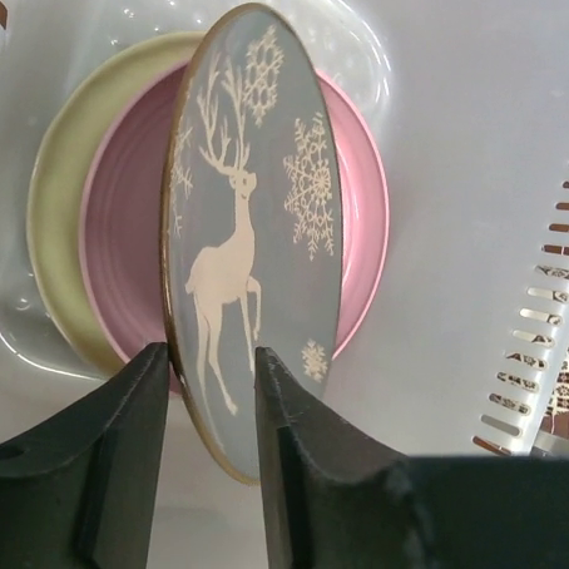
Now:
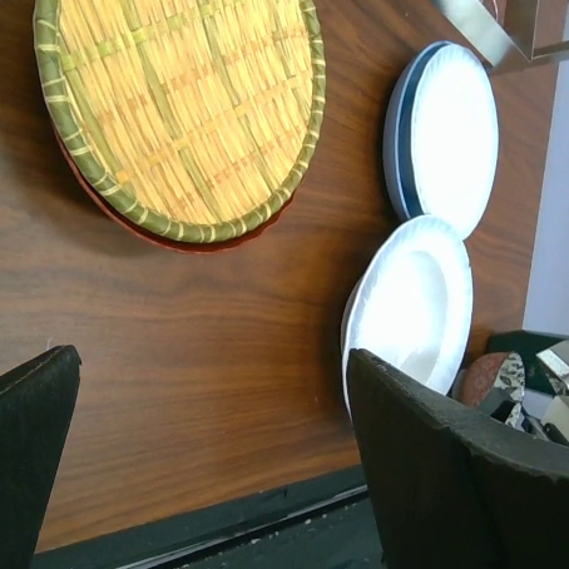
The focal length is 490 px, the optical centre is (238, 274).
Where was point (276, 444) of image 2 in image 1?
out of view
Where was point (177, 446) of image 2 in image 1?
out of view
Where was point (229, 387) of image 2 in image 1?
out of view
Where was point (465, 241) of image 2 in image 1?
out of view
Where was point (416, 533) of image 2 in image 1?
on the gripper
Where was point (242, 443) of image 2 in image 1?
out of view
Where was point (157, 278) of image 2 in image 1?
out of view
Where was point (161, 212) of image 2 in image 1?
out of view
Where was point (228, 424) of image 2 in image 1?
out of view
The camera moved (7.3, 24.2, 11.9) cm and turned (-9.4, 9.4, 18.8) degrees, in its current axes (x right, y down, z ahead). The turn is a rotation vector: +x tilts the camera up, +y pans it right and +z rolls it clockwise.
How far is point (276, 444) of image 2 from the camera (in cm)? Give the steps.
Same point in image 1: out of view, so can't triangulate
Depth ≈ 38.9 cm
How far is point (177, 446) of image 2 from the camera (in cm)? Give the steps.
Same point in image 1: out of view, so can't triangulate
Depth ≈ 32.3 cm
